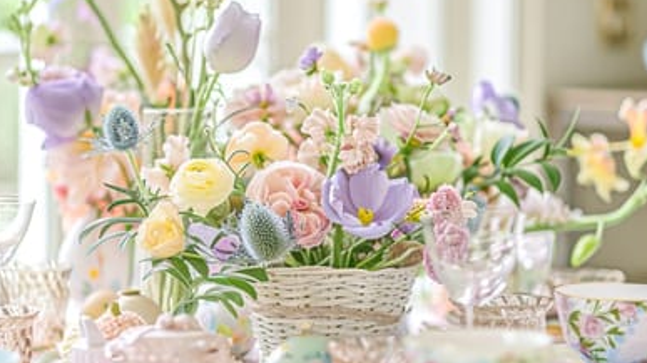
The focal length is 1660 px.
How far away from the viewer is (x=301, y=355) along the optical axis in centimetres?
144

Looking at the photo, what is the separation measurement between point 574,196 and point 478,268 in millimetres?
2435

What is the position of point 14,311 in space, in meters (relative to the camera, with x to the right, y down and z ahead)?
(-0.29, 0.12, 1.55)

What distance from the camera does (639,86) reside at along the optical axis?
3944 millimetres

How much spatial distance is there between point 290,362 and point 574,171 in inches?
94.3

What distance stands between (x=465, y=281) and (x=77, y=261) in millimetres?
719

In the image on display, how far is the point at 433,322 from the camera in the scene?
1.97 meters

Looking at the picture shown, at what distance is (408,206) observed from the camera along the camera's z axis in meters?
1.49

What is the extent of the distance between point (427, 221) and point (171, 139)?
0.93ft

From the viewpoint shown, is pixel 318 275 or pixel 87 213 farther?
pixel 87 213

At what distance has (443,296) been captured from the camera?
2.01 m

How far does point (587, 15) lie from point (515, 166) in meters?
2.10

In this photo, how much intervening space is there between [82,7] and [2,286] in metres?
0.50

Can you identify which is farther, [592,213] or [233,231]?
[592,213]

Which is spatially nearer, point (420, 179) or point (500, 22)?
point (420, 179)

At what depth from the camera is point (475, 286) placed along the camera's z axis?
1.40m

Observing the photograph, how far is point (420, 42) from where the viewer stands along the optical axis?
347cm

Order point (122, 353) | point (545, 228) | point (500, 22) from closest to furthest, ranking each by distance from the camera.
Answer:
point (122, 353) < point (545, 228) < point (500, 22)

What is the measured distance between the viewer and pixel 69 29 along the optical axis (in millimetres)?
2607

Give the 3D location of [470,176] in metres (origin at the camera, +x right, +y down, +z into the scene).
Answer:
(0.16, -0.01, 1.83)

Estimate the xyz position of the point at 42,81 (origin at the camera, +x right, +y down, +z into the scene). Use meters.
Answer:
(-0.31, -0.11, 1.83)

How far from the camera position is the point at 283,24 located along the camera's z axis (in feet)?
10.2

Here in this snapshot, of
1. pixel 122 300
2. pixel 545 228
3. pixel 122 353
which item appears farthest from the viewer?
pixel 545 228
